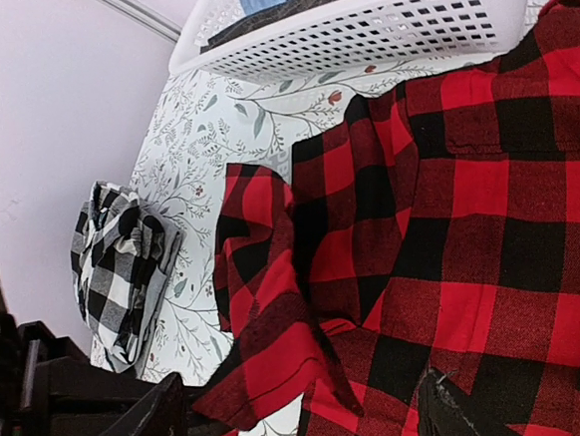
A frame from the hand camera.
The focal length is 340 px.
> Determine whether the surface at 492,64 is positioned at a distance of less than 10 cm from the camera. True or false?
False.
> Which one is deeper in the image, the surface at 456,31 or the surface at 372,122?
The surface at 372,122.
> How far from the surface at 169,416 is the surface at 306,68?
29.0 cm.
> Distance of the surface at 53,329 from the lens?
54.1 cm.
